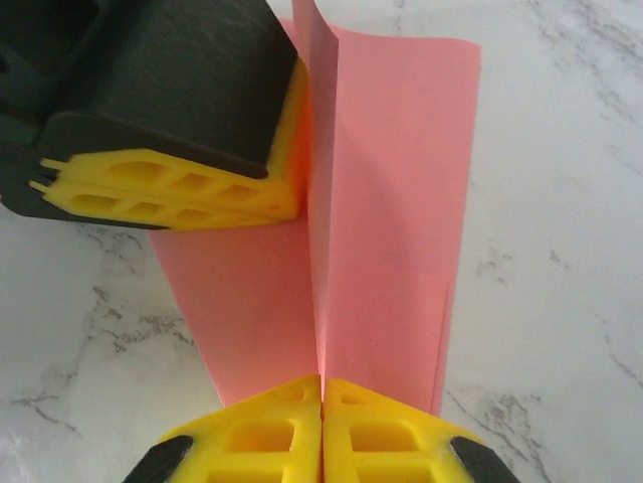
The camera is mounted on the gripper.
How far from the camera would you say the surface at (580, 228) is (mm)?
121
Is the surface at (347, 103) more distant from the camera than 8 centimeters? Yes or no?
Yes
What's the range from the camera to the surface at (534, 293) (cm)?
11.1
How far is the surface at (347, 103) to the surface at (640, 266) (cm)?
10.4
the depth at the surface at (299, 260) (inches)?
4.4
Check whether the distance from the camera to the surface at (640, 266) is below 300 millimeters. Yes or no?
Yes
